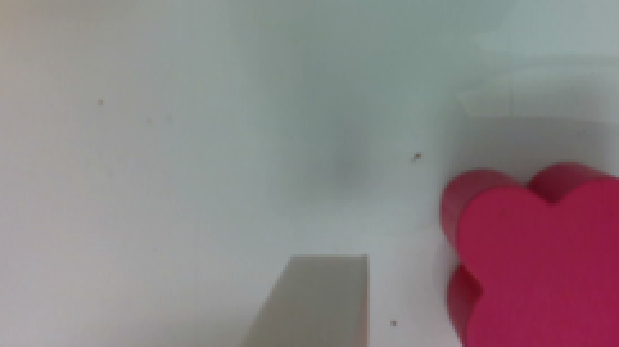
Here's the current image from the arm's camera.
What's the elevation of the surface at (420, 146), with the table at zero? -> approx. 0 mm
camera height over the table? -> approx. 167 mm
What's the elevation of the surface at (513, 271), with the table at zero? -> approx. 23 mm
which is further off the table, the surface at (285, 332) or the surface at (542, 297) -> the surface at (285, 332)
